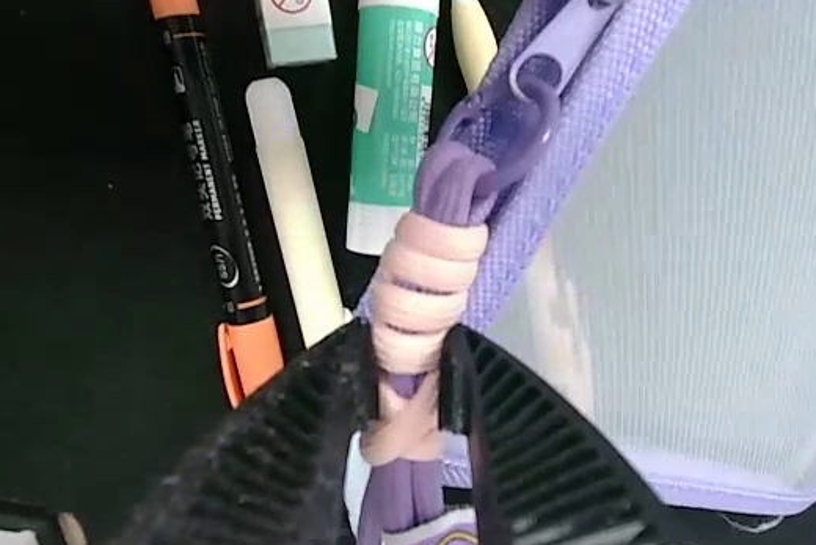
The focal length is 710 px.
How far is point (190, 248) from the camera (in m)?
0.182
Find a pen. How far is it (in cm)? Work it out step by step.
Location: (469, 22)
Edge pixels: (453, 38), (492, 29)
Size in pixels = √((492 - 453)² + (38 - 29)²) = 40 px
Actual size ≈ 1.1 cm
Depth = focal length × actual size / size in pixels = 710 × 1.1 / 40 = 19.5 cm
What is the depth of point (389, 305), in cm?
13.0
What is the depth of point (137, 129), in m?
0.174
